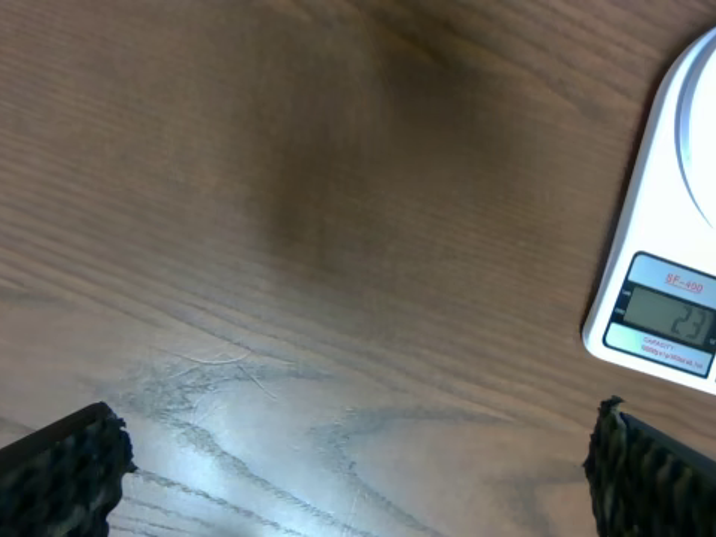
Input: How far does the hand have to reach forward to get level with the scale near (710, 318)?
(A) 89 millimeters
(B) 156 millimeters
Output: B
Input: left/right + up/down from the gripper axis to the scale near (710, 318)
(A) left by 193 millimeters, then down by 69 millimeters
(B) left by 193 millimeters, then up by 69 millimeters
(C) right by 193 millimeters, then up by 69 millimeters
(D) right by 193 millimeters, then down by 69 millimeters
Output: D
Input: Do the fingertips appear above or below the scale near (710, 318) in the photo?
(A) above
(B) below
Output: B
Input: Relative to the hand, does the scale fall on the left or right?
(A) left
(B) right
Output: B
